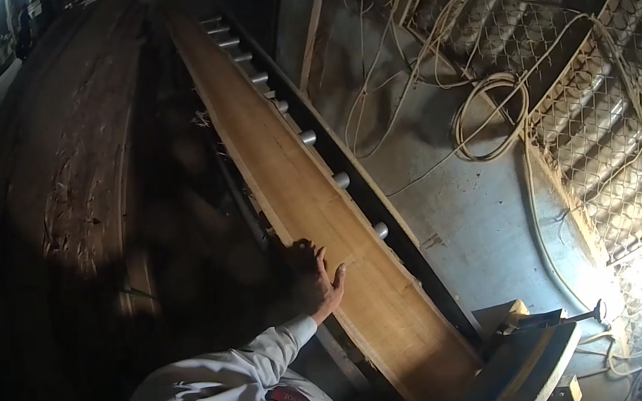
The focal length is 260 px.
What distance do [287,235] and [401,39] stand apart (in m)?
1.000

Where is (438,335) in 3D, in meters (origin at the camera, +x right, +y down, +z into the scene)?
(0.312, 0.374, 0.584)

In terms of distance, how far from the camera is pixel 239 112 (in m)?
0.816

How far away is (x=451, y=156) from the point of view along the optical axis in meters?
1.057

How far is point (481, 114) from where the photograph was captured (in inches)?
32.72

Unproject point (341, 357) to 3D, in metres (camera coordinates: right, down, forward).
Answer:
(0.046, 0.393, 0.561)

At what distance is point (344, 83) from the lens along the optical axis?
59.52 inches

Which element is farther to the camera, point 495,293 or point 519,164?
point 495,293

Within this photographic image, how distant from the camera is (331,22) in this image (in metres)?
1.346

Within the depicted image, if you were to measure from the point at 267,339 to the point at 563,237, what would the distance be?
1.020m

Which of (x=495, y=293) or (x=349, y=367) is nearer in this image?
(x=349, y=367)

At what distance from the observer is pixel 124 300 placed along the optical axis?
740 millimetres

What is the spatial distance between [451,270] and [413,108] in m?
0.917

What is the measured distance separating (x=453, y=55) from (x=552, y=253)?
93.0 cm

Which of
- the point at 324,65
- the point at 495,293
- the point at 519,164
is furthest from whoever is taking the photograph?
the point at 324,65

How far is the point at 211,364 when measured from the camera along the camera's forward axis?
26.7 centimetres

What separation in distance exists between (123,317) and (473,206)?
1555mm

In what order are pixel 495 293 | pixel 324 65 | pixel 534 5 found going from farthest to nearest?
pixel 324 65 → pixel 495 293 → pixel 534 5

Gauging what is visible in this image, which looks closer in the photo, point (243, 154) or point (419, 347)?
point (419, 347)

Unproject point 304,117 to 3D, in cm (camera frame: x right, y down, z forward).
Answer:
(-6.2, -30.0, 91.0)

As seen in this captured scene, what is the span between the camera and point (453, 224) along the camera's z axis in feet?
3.960

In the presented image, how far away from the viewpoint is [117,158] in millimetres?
946

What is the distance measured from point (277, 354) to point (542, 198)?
3.247ft
